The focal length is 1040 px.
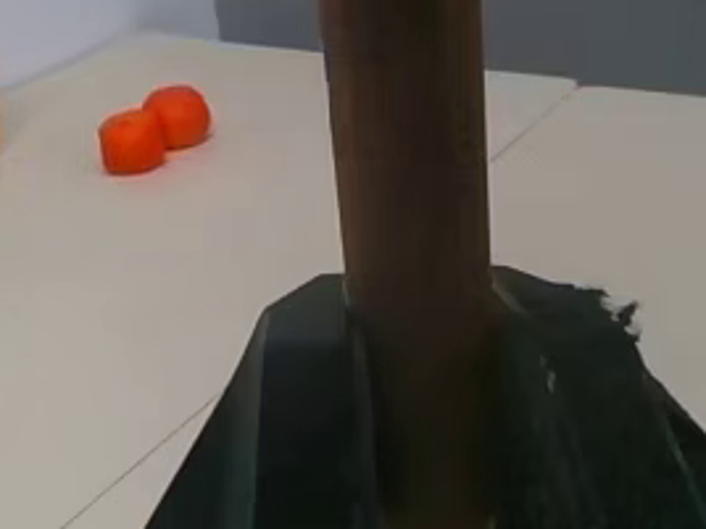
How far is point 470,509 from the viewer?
0.09 metres

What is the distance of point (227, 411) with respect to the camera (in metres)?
0.07

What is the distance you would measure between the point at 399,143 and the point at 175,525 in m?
0.03

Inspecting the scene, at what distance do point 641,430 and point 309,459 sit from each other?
2.2 centimetres

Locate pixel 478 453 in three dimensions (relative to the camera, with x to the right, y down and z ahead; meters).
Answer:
(0.010, 0.016, 0.087)

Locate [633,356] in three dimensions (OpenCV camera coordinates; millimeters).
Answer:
(21, 7, 78)

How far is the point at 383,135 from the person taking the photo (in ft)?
0.26

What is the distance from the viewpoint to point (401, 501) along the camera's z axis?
8.8cm

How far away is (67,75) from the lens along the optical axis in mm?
717

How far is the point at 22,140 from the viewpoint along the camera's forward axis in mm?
616

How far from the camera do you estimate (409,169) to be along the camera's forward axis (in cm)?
7.8

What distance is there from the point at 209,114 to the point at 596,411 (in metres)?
0.53

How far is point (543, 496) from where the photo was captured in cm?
7.2

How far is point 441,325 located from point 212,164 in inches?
19.25

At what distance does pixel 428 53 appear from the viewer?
0.248 ft

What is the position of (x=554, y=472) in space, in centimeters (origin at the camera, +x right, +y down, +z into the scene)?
(1.3, 1.4, 7.0)
